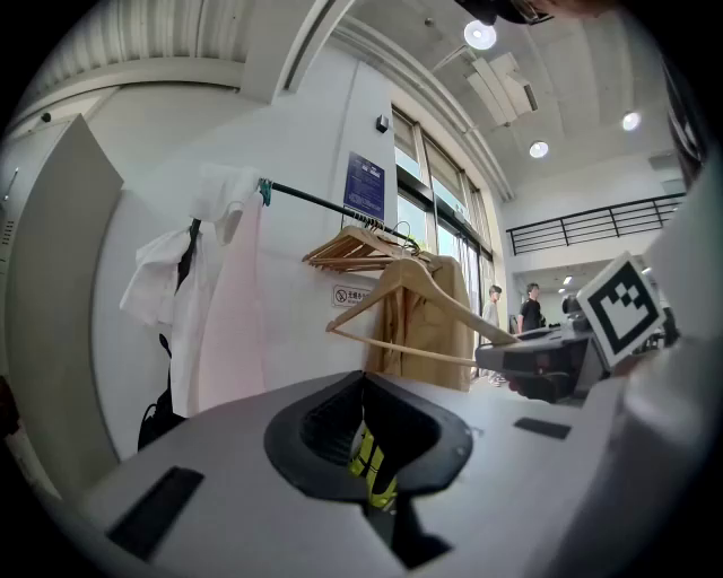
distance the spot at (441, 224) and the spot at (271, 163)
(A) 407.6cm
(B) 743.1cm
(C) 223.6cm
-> (C) 223.6cm
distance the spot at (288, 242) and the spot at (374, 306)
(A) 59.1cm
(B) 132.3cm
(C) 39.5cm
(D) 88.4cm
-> (A) 59.1cm
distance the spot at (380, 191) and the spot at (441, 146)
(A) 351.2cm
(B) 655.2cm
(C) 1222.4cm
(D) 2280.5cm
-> (A) 351.2cm
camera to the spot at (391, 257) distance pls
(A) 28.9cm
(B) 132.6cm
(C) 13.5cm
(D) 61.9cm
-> (D) 61.9cm
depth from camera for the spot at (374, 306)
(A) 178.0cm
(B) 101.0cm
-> (B) 101.0cm
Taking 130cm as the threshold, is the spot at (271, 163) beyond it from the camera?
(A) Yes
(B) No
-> (B) No
